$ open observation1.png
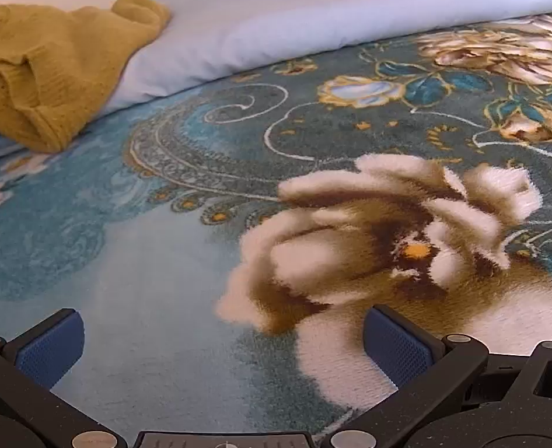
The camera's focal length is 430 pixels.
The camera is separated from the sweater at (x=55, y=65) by 15.4 in.
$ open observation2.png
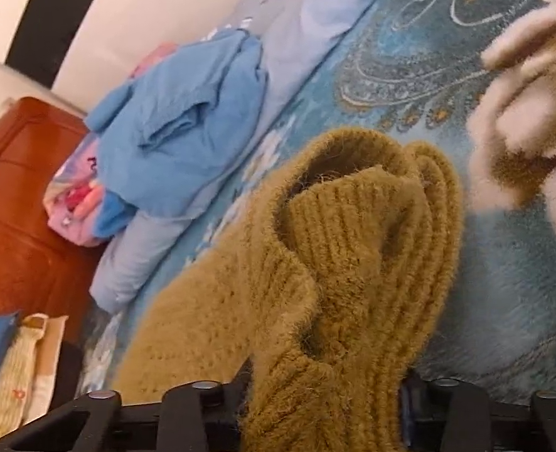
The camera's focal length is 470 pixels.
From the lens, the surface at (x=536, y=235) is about 5.3 in away.
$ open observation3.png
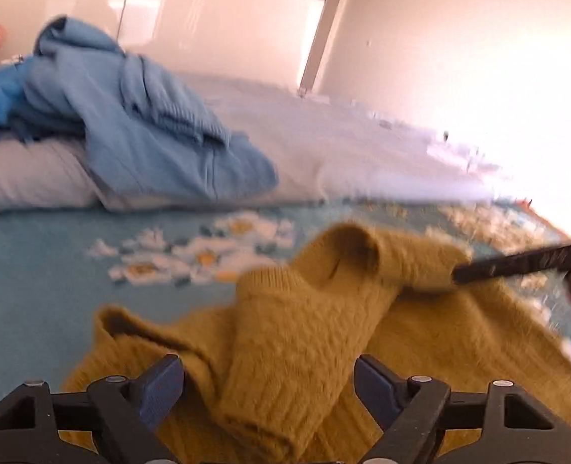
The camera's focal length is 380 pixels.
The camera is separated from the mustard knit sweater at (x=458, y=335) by 11.5 in.
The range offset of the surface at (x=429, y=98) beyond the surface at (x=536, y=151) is 26.6 in.
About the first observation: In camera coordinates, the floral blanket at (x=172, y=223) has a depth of 9.3 in.
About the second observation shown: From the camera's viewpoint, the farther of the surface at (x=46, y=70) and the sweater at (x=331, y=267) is the surface at (x=46, y=70).
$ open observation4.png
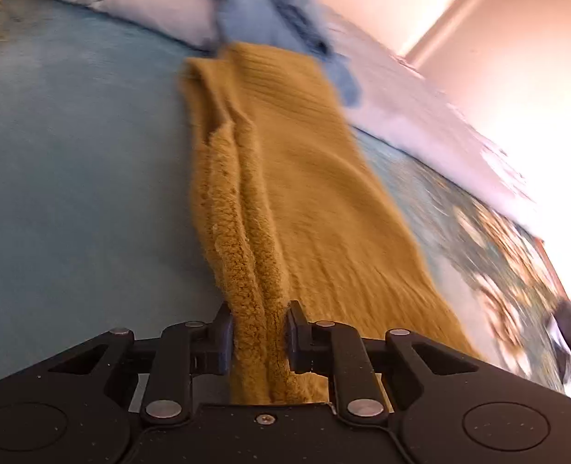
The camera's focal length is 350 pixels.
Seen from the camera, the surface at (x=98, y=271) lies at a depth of 6.1 in.
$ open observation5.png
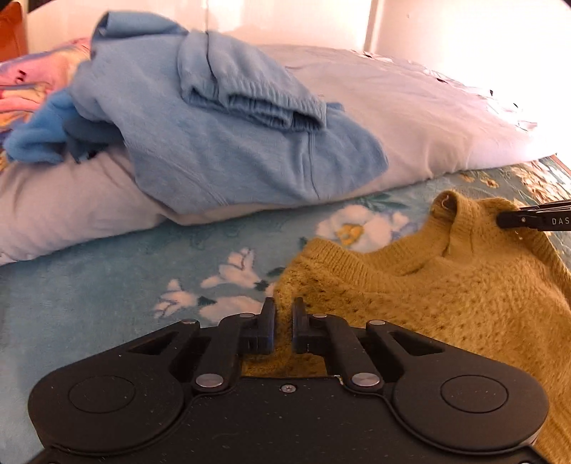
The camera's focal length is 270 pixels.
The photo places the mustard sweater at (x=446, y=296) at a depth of 5.9 in.
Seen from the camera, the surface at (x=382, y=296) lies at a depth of 6.1 in.
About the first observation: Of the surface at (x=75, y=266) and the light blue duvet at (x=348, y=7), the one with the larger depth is the light blue duvet at (x=348, y=7).
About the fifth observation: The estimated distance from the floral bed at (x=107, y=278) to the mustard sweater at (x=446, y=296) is 10.0 in.
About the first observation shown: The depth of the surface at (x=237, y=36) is 16.5 in.
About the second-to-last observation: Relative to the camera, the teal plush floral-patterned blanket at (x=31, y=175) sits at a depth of 6.2 in.
